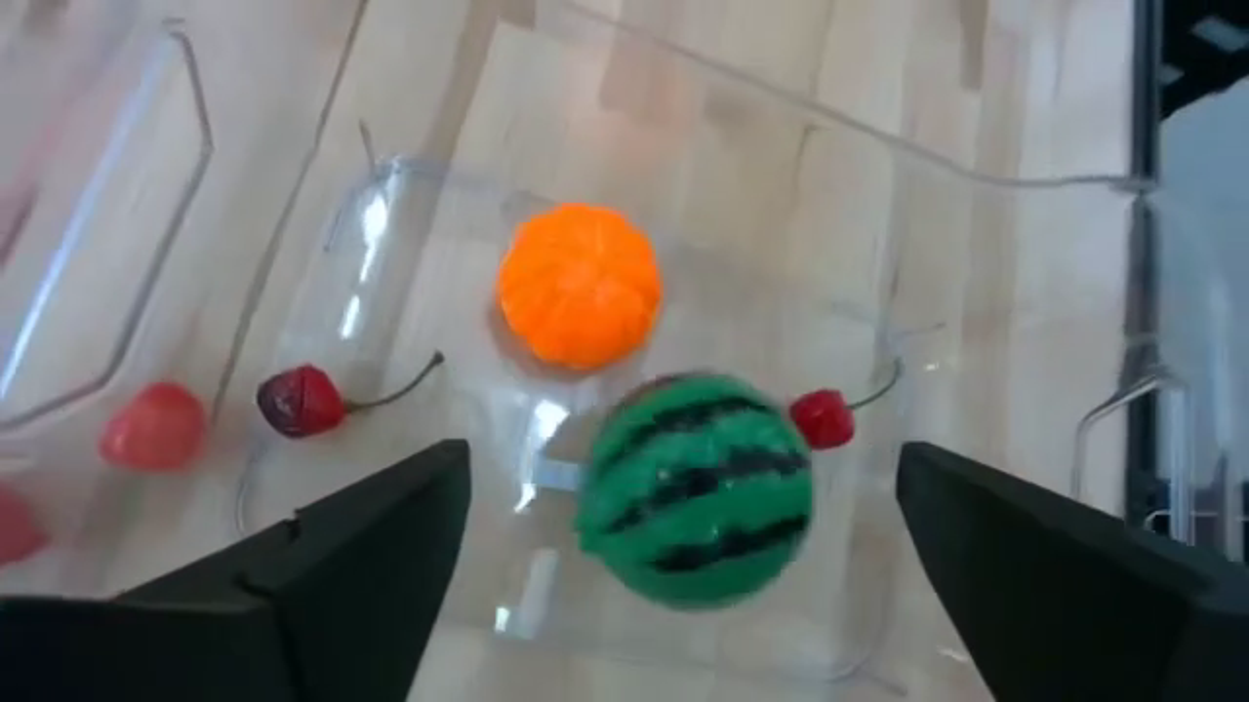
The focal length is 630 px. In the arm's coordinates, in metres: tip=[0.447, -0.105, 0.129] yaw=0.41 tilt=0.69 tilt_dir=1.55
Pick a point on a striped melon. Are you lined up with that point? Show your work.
Striped melon: pixel (697, 484)
Where the gripper would land, going straight down: (577, 498)
Gap right in the image ~ 0.024 m
Gap up in the image ~ 0.003 m
Image right, in the arm's axes = (cos(yaw), sin(yaw)) = (cos(0.41), sin(0.41)) = (0.917, 0.399)
Image up, in the arm's axes = (-sin(yaw), cos(yaw)) = (-0.399, 0.917)
Move = gap right * image right + gap up * image up = 0.024 * (0.917, 0.399) + 0.003 * (-0.399, 0.917) = (0.021, 0.012) m
Target = tip + move = (0.447, -0.105) + (0.021, 0.012) = (0.468, -0.093) m
Distance to move = sqrt(0.021**2 + 0.012**2) = 0.024 m
Lined up (within 0.02 m)? 0.024 >= 0.02, so no
